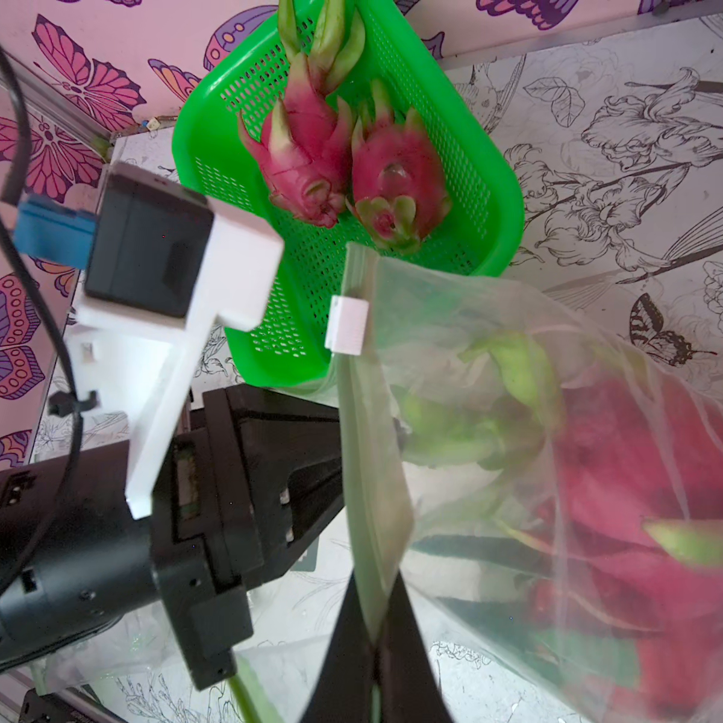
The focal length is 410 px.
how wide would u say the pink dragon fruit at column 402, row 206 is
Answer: Around 7.6 cm
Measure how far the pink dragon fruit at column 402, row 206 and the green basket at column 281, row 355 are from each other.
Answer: Around 17.0 cm
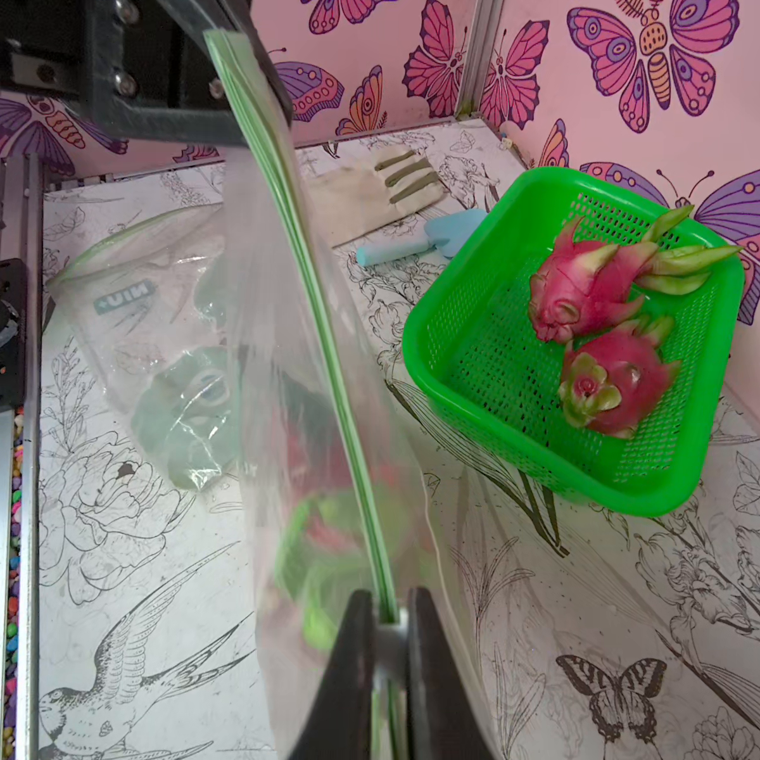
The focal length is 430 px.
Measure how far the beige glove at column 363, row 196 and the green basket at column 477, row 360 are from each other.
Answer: Around 29.5 cm
